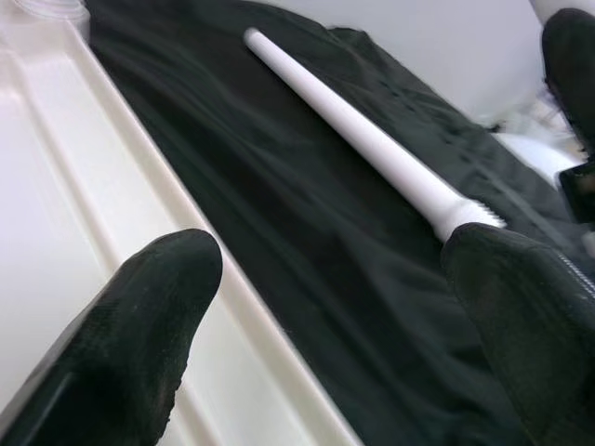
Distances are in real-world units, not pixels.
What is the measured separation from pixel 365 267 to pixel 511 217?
11.66 inches

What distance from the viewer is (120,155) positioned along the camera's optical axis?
254 mm

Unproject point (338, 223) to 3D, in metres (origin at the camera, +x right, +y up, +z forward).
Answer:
(0.033, -0.001, 0.334)

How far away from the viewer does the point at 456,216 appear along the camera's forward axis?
370 millimetres

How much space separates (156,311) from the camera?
6.7 cm

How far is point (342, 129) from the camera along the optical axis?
424mm

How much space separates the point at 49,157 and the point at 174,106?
14.3cm

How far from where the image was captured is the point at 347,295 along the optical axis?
0.928 feet

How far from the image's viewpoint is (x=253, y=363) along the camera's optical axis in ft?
0.660

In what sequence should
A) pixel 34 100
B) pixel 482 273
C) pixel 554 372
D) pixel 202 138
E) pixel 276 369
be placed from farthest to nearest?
pixel 202 138 > pixel 34 100 > pixel 276 369 > pixel 482 273 > pixel 554 372

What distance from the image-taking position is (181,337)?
7.9cm

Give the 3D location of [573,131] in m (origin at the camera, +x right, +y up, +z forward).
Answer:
(0.118, 0.039, 0.164)

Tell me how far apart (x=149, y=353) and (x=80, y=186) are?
201 mm

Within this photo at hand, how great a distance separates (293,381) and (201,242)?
137 mm

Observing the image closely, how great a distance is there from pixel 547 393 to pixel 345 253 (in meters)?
0.249

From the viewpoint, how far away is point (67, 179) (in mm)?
229

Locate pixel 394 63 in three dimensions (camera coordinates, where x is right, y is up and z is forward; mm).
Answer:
(186, 318, 759)

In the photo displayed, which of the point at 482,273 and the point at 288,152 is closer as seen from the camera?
the point at 482,273

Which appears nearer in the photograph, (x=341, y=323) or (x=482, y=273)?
(x=482, y=273)

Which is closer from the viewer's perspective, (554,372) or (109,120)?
(554,372)

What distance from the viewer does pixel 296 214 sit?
1.047 ft

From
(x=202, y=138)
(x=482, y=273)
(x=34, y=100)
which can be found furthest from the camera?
(x=202, y=138)
